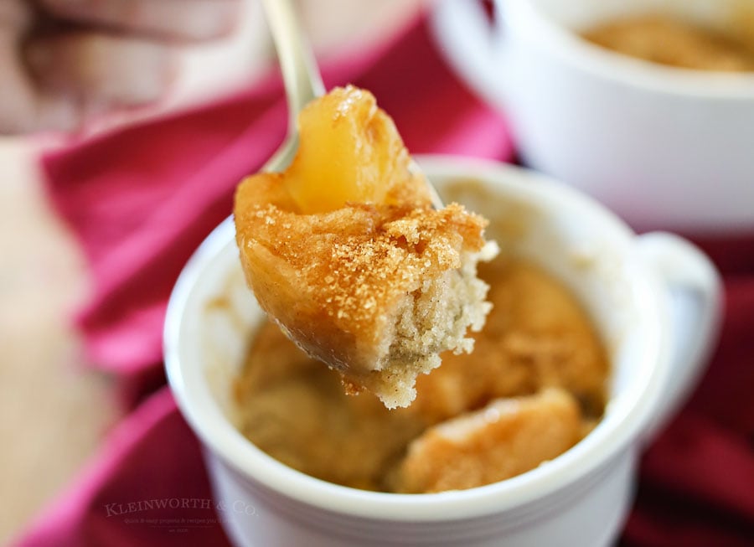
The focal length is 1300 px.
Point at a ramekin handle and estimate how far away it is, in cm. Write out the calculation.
Pixel: (684, 316)
Endpoints: (650, 440), (684, 239)
Apparent size = √((684 − 650)² + (440 − 239)²) = 204 px
Actual size ≈ 4.0 cm
Depth = focal length × actual size / apparent size = 1300 × 4.0 / 204 = 25.5 cm
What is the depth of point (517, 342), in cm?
24.9
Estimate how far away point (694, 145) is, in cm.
29.4
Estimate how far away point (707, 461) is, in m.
0.272
